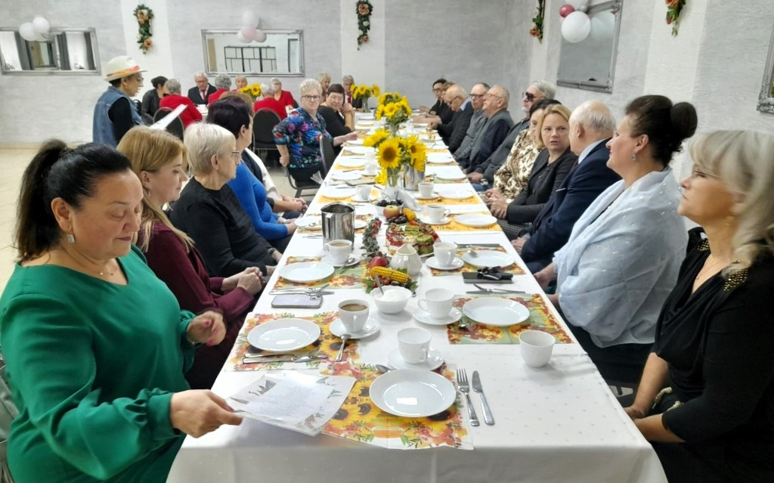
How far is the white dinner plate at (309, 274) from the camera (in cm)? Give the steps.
Edge pixels: (278, 273), (334, 270)
Real size across the line of sight ≈ 21.7 cm
Apparent size = √((334 − 278)² + (273 − 270)²) = 56 px
Focal length ≈ 520 px
Depth = focal length × real size ÷ apparent size = 520 × 21.7 ÷ 56 = 201.5 cm
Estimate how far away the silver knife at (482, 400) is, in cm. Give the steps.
Edge pixels: (472, 372), (490, 425)
Real size across the line of sight ≈ 13.0 cm
Apparent size = √((490 − 472)² + (425 − 372)²) = 56 px
Depth = focal length × real size ÷ apparent size = 520 × 13.0 ÷ 56 = 120.7 cm
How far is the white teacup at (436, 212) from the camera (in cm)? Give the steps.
Edge pixels: (424, 211), (445, 211)
Real size across the line of sight ≈ 11.2 cm
Apparent size = 445 − 424 = 21 px
Depth = focal length × real size ÷ apparent size = 520 × 11.2 ÷ 21 = 277.3 cm
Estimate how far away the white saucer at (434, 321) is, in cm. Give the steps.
Edge pixels: (412, 317), (462, 316)
Real size across the line of sight ≈ 15.2 cm
Apparent size = √((462 − 412)² + (317 − 316)²) = 50 px
Depth = focal length × real size ÷ apparent size = 520 × 15.2 ÷ 50 = 158.1 cm
